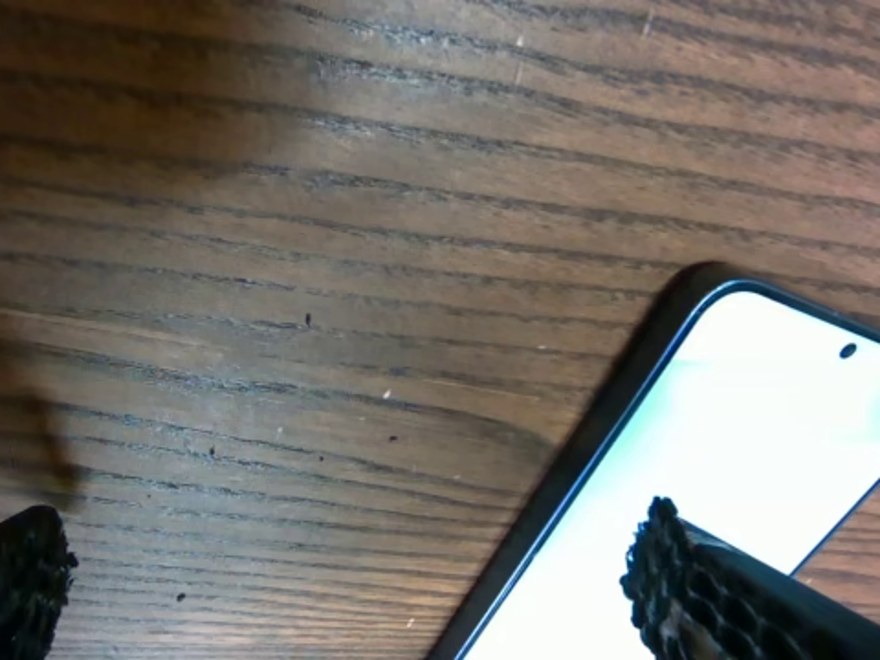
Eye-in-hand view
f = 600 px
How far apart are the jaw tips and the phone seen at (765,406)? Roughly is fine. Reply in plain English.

Estimated at 83 millimeters.

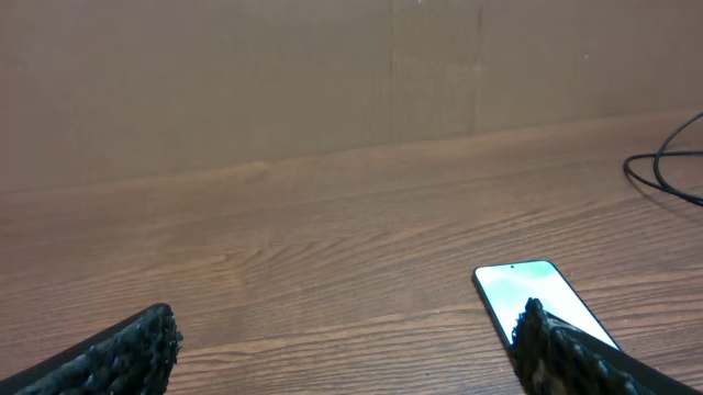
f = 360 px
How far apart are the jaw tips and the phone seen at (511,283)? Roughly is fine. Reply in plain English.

Estimated at 264 millimeters.

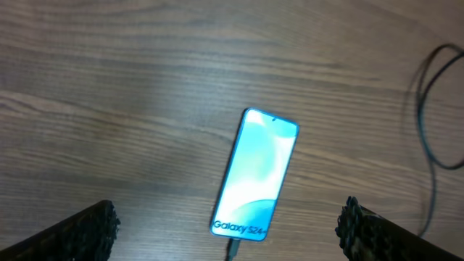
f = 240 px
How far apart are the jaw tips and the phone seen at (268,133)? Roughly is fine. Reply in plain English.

Estimated at 200 millimeters.

